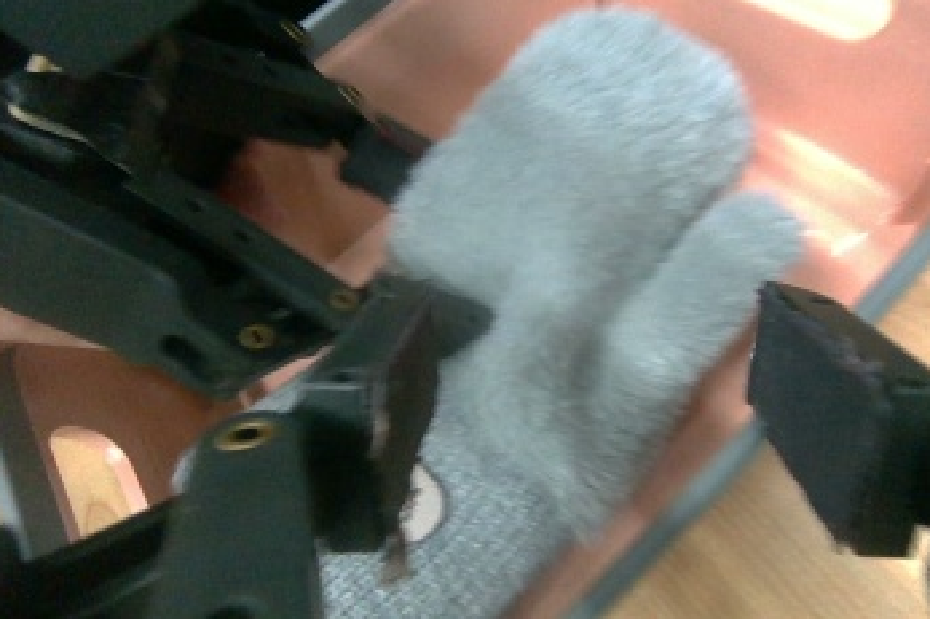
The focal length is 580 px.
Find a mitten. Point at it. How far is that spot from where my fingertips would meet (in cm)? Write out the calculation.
Where the fingertips would meet: pixel (583, 333), depth ≈ 11.2 cm
Mitten: pixel (588, 234), depth ≈ 16.0 cm
Ahead = object depth - fingertip depth = 16.0 - 11.2 = 4.8 cm
Right of the fingertips ≈ 0.5 cm
Down from the fingertips ≈ -2.4 cm
Total distance = √(ahead² + right² + down²) = √(4.8² + 0.5² + (-2.4)²) = 5.4 cm
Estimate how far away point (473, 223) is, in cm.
16.4
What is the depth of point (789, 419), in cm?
8.9
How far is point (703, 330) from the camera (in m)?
0.157
